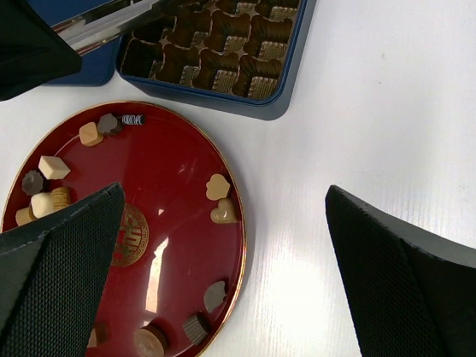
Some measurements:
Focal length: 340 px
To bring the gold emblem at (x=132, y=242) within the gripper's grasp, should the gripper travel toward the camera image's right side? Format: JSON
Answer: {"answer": "no"}
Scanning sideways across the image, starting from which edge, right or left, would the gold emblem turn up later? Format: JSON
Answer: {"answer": "right"}
